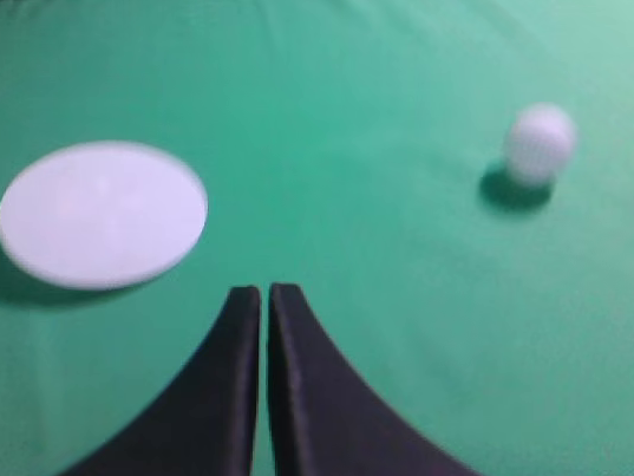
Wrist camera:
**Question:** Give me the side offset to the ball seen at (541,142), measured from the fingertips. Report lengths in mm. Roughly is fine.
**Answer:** right by 169

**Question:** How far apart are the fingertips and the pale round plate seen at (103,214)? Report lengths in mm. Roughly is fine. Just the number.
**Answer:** 241

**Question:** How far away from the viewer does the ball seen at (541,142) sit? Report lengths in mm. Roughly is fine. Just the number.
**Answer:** 355

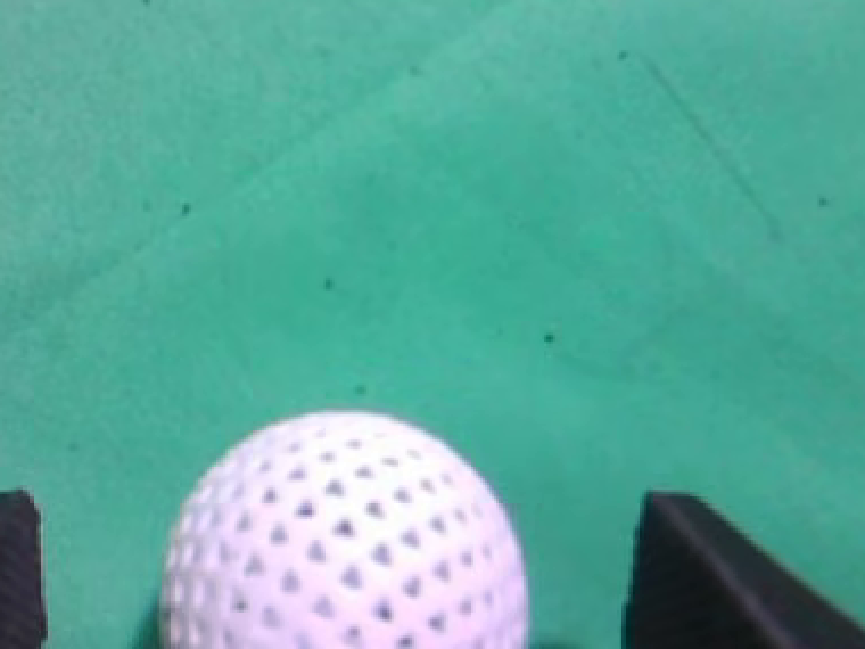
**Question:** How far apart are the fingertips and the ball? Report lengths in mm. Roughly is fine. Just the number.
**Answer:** 19

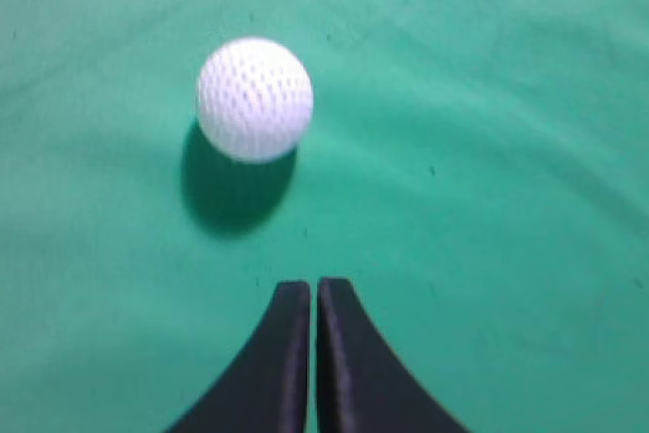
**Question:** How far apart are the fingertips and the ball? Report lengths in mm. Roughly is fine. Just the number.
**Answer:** 92

